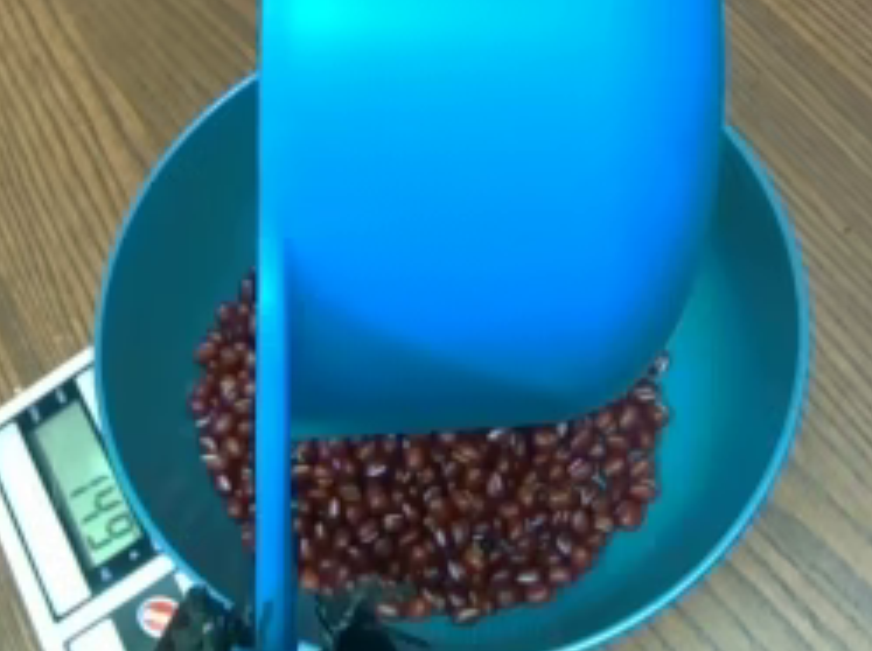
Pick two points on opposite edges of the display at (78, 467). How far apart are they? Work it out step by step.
Real size ≈ 4.9 cm
Edge pixels: (57, 415), (115, 555)
Size in pixels = √((115 - 57)² + (555 - 415)²) = 152 px
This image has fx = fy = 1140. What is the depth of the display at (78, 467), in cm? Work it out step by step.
Depth = focal length × real size / size in pixels = 1140 × 4.9 / 152 = 36.8 cm
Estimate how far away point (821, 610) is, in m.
0.32
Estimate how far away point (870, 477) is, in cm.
32.9
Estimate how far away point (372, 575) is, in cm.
29.3
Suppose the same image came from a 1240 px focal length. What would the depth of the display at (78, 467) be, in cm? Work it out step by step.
Depth = focal length × real size / size in pixels = 1240 × 4.9 / 152 = 40.0 cm
